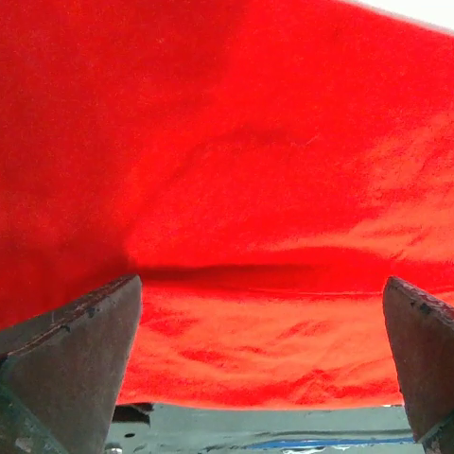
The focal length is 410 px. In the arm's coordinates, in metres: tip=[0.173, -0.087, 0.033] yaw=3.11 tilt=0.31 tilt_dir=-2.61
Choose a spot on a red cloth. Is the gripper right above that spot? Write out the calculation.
Red cloth: pixel (271, 151)
Spot straight below the gripper: (243, 239)
Error right in the image: about 0.012 m
Error up in the image: about 0.039 m
Image right, in the arm's axes = (cos(yaw), sin(yaw)) = (cos(3.11), sin(3.11)) = (-1.000, 0.032)
Image up, in the arm's axes = (-sin(yaw), cos(yaw)) = (-0.032, -1.000)
Move = error right * image right + error up * image up = 0.012 * (-1.000, 0.032) + 0.039 * (-0.032, -1.000) = (-0.013, -0.039) m
Goal = tip + move = (0.173, -0.087) + (-0.013, -0.039) = (0.160, -0.126) m
Distance to move = sqrt((-0.013)^2 + (-0.039)^2) = 0.041 m
Lined up (within 0.02 m)? 0.041 >= 0.02, so no
